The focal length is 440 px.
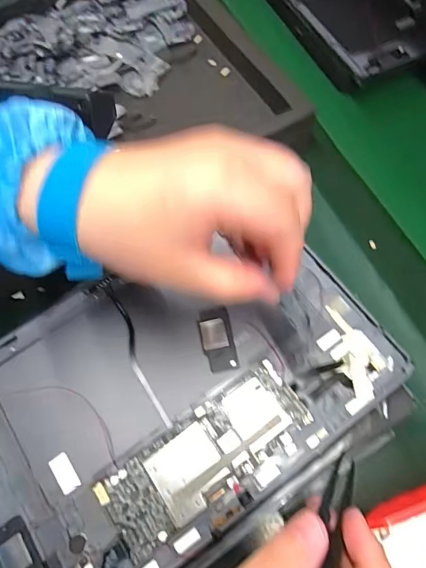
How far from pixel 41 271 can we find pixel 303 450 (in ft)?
0.582

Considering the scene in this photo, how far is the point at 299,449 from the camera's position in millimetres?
257

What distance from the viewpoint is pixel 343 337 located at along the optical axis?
11.01 inches

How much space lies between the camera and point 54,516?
0.249m

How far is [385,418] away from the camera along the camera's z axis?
264 mm

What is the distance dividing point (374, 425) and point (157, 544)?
0.455 ft

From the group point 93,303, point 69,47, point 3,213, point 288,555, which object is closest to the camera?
point 288,555

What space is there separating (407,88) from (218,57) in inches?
7.28

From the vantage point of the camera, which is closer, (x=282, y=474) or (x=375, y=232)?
(x=282, y=474)

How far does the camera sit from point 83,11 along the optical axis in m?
0.431

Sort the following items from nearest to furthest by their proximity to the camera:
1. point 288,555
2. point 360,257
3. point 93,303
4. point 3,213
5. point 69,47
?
1. point 288,555
2. point 3,213
3. point 93,303
4. point 360,257
5. point 69,47

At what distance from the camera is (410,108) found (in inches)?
16.11

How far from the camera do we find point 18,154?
19.2cm

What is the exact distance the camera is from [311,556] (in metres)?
0.172

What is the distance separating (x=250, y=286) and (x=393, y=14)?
1.287 ft

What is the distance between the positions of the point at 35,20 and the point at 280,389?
1.381 ft

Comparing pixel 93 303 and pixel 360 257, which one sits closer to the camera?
pixel 93 303

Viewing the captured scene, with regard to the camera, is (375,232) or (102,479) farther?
(375,232)

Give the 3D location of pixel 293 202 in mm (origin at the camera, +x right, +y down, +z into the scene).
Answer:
(35, -35, 187)

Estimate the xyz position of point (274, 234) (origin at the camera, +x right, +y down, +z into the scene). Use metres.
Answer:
(0.026, -0.021, 0.185)

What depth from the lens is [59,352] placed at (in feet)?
0.976

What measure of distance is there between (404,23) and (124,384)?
43.7 cm

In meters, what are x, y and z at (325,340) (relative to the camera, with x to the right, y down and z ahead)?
(0.071, 0.035, 0.279)
